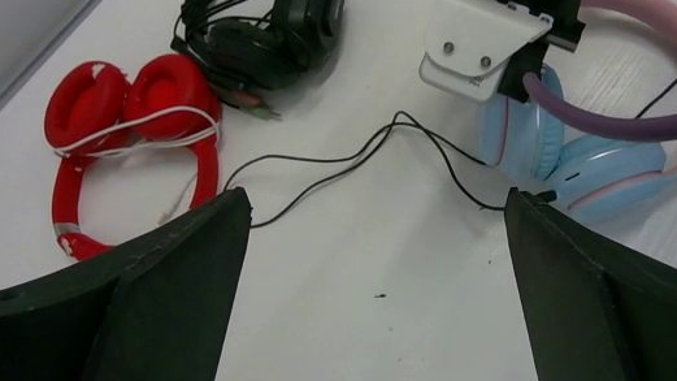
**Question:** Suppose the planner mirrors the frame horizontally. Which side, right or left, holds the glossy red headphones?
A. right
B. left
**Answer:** A

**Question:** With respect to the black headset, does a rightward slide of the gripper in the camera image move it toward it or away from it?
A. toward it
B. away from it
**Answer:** B

